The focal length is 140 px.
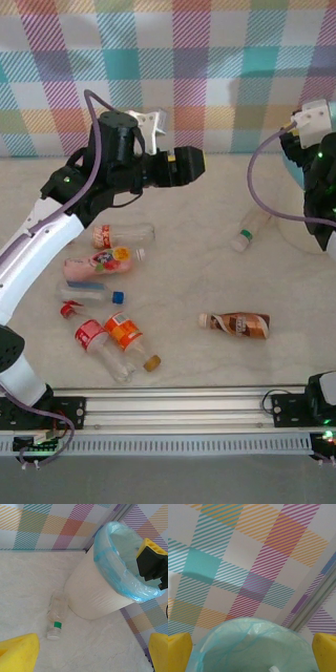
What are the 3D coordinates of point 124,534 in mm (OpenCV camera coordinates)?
(150, -197, 496)

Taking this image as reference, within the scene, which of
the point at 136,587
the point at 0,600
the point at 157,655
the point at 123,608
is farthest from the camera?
the point at 123,608

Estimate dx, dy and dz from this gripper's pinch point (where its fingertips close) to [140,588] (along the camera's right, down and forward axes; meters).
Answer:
(0.136, -0.033, 0.244)

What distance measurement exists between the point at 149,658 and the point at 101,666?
362 mm

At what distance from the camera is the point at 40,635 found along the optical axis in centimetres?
43.8

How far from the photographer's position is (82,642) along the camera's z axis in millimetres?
501

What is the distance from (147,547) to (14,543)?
493 mm

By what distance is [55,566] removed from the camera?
2.020 ft

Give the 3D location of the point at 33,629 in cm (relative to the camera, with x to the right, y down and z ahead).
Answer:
(-15.7, 13.0, 43.5)

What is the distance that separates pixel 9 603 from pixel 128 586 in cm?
36.0

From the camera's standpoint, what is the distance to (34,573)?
53.8cm

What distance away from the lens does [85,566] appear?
428 millimetres

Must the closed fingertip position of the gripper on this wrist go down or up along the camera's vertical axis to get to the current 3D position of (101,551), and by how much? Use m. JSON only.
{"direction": "up", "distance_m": 0.128}

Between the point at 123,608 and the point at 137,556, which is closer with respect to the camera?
the point at 137,556

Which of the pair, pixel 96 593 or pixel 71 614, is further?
pixel 71 614

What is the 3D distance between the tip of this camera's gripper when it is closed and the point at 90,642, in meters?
0.459

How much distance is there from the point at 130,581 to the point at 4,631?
367mm

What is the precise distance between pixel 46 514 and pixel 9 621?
374mm

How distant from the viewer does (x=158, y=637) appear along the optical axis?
0.079 m

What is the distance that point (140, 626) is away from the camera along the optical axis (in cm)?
71.1

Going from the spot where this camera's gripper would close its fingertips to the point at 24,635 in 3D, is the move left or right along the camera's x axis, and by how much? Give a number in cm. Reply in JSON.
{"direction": "left", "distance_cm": 4.3}

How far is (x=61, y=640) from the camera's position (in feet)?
1.526

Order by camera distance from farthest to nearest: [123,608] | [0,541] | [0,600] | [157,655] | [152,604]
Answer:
1. [123,608]
2. [152,604]
3. [0,541]
4. [0,600]
5. [157,655]

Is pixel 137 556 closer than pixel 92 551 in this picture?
Yes

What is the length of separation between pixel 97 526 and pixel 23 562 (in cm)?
39.9

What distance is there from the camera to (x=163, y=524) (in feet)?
1.795

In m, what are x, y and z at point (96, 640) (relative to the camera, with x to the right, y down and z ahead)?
(0.049, 0.205, 0.538)
